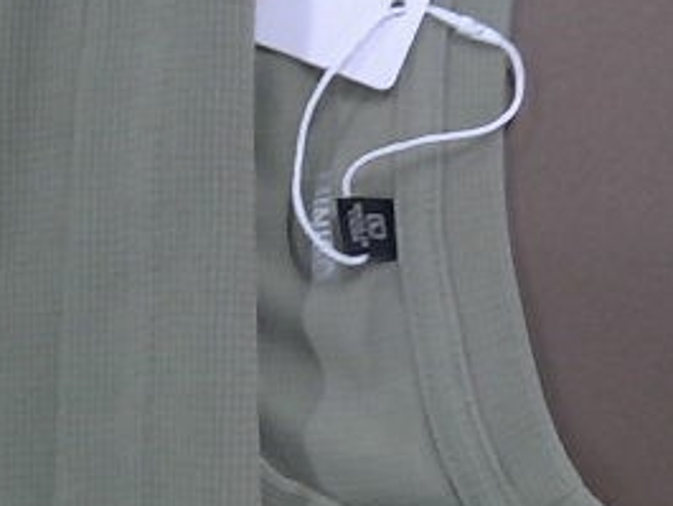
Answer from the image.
> What depth does the camera see pixel (608,308) at? [centimeters] Number only.
27.1
> Give an estimate of the distance between pixel (608,308) and pixel (318,11). [centimeters] Number only.
9.8
> please estimate depth for pixel (443,31)
[centimeters] Number only.
28.2
